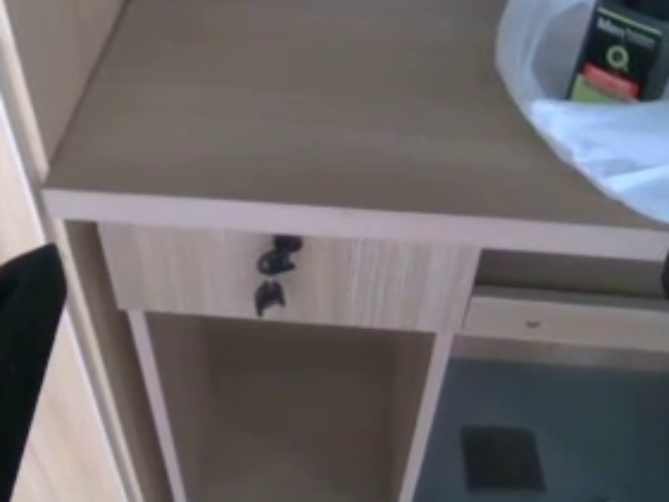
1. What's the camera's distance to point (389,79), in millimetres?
636 millimetres
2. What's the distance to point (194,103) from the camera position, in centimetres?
60.2 centimetres
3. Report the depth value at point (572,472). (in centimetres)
110.4 centimetres
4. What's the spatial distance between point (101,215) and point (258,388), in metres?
0.557 metres
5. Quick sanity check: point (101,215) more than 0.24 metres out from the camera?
yes
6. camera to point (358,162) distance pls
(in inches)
22.3 inches
